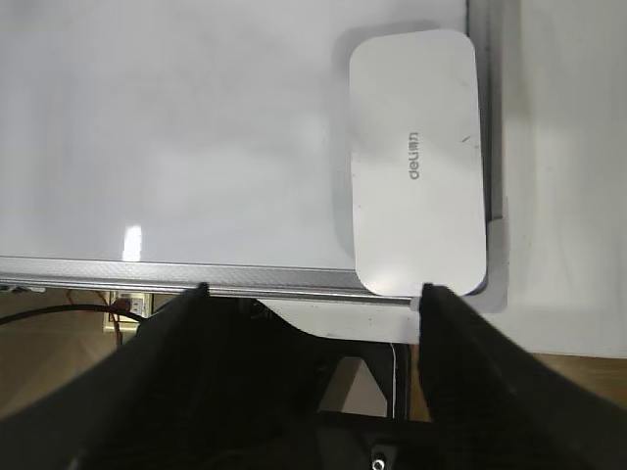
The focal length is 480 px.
Input: In terms of depth, which comes first from the camera: point (391, 44) or point (35, 194)? Tell me briefly.
Output: Of point (391, 44) and point (35, 194), the camera is closer to point (391, 44).
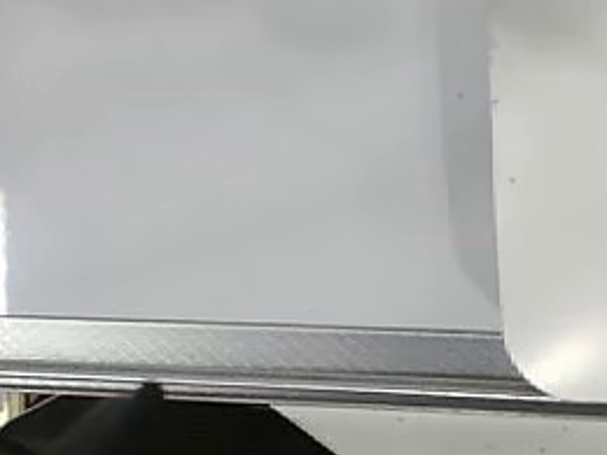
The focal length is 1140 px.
Input: In terms of depth, which comes first from the camera: point (598, 383) or point (470, 325)? Tell me briefly.
Output: Of point (598, 383) and point (470, 325), the camera is closer to point (598, 383).
